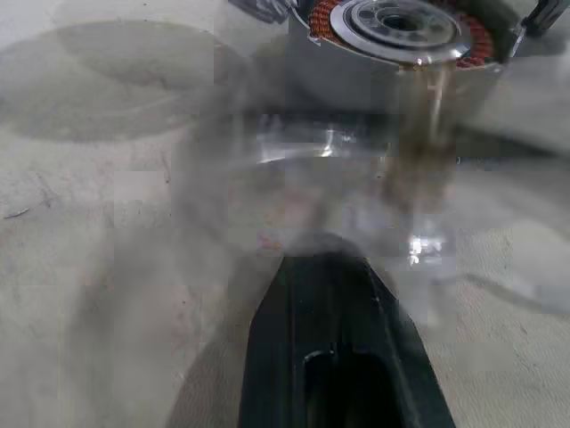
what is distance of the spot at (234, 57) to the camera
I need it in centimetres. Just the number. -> 16.0
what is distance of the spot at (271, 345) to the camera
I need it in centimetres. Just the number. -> 6.1
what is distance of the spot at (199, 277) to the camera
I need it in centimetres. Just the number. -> 9.3
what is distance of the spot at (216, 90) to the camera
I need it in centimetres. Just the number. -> 14.5
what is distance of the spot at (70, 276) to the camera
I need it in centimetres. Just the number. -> 9.1
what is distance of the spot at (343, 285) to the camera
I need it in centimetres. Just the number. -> 7.2
